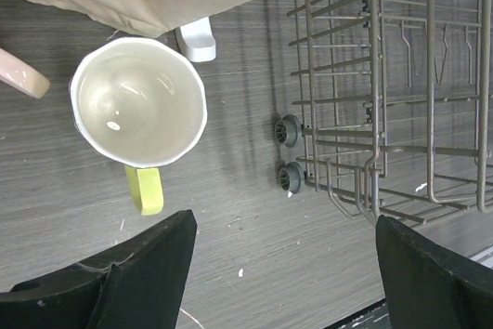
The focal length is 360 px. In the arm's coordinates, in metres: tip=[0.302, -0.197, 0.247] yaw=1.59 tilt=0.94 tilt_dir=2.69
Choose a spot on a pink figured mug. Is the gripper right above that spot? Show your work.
Pink figured mug: pixel (14, 72)
Where the gripper would land: (158, 177)
Gap right in the image ≈ -0.101 m
Gap up in the image ≈ 0.074 m
Image right, in the arm's axes = (cos(yaw), sin(yaw)) = (cos(1.59), sin(1.59)) = (-0.019, 1.000)
Image up, in the arm's axes = (-sin(yaw), cos(yaw)) = (-1.000, -0.019)
Move = gap right × image right + gap up × image up = -0.101 × (-0.019, 1.000) + 0.074 × (-1.000, -0.019) = (-0.072, -0.102) m
New position = tip + move = (0.302, -0.197) + (-0.072, -0.102) = (0.230, -0.299) m
Distance to move = √((-0.072)² + (-0.102)²) = 0.125 m
Lined up (within 0.02 m)? 0.125 ≥ 0.02, so no
